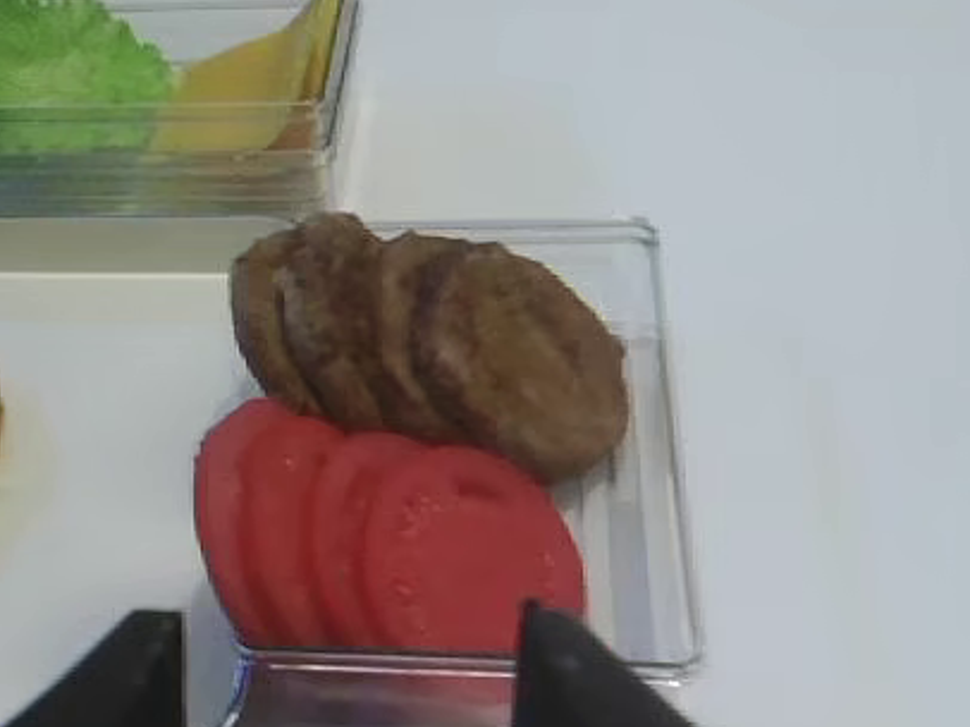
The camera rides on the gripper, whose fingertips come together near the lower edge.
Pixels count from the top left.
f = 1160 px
[request] how far the round red tomato slices at pixel (390, 529) from gripper fingers
[reply] about 23.6 cm
[request] Along the gripper's pointing direction, how far is the fingertip plane from the brown meat patties at pixel (440, 345)?
[reply] about 26.7 cm
[request] Is the brown meat patties at pixel (440, 345) sitting left or right of the fingertips?
[reply] right
